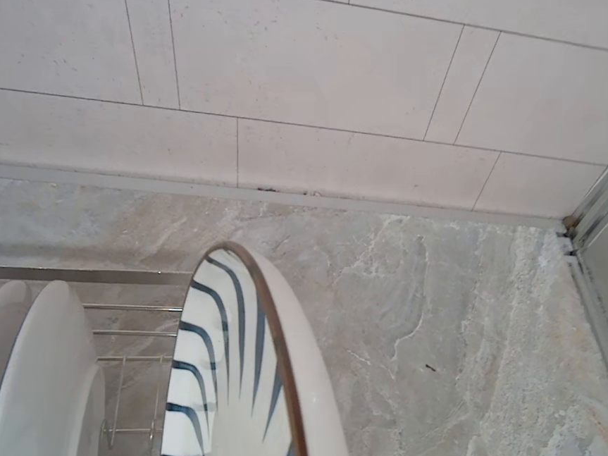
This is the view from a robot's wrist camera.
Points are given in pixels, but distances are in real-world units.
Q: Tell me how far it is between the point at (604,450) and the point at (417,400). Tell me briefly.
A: approx 0.196 meters
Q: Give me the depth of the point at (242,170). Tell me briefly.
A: About 0.593 meters.
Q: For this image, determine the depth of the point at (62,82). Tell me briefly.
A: Estimated at 0.518 meters.
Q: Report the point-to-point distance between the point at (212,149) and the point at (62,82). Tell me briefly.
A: Close to 0.152 meters.
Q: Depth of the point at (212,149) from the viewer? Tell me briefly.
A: Around 0.573 meters.
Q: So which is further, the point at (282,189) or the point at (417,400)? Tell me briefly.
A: I'd go with the point at (282,189).
